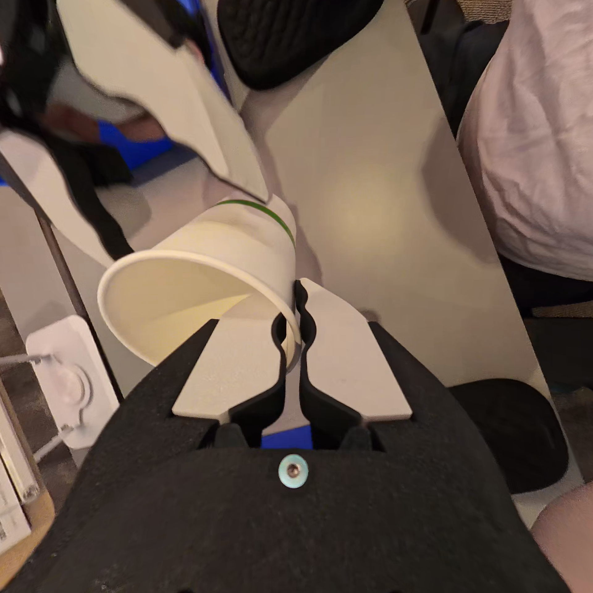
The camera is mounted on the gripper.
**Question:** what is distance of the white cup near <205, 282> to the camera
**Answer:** 5 inches

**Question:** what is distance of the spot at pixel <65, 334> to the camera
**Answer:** 17 inches

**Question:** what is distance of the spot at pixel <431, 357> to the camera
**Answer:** 12 inches

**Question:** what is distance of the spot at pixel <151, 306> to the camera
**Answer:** 5 inches

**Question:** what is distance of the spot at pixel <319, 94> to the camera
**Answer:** 11 inches

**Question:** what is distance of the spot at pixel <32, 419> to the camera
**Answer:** 63 inches

